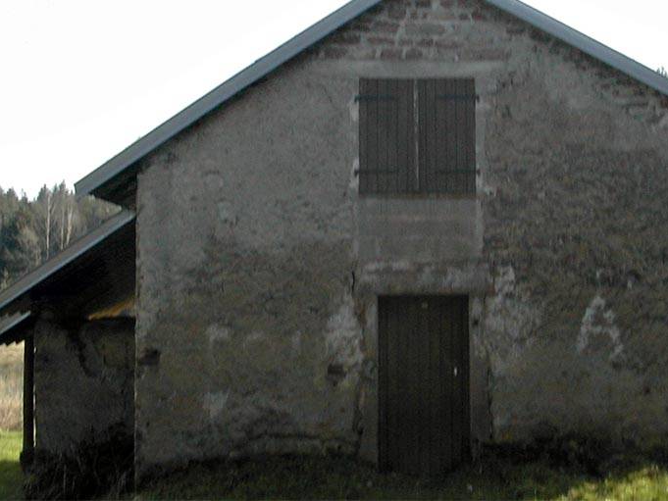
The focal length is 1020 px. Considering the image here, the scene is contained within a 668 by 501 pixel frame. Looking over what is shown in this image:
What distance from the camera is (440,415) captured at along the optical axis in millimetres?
10651

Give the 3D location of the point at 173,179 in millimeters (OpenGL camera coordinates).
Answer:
(-1641, 721, -10469)

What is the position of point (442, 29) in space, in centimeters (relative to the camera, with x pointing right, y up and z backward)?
(114, 231, -1067)

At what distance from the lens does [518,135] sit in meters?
10.5

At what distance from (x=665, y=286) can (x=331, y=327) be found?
136 inches

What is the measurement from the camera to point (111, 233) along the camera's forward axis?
11.1 m

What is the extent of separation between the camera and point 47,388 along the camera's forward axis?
12383mm

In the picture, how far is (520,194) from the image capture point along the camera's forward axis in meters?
10.5

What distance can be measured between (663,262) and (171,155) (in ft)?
16.9

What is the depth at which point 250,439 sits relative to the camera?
1027 cm

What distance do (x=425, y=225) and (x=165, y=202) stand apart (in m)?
2.68

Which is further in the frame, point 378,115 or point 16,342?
point 16,342

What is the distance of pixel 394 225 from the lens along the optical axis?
10.5m

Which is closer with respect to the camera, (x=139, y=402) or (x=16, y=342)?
(x=139, y=402)

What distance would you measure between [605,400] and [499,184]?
2455 millimetres

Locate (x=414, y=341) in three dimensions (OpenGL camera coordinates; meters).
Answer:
(0.84, -0.96, -10.67)

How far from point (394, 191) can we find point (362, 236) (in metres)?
0.58

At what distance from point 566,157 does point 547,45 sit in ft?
3.88

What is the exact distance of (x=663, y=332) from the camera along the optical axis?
33.8ft

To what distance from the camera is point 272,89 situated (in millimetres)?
10524

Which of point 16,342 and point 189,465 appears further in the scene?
point 16,342
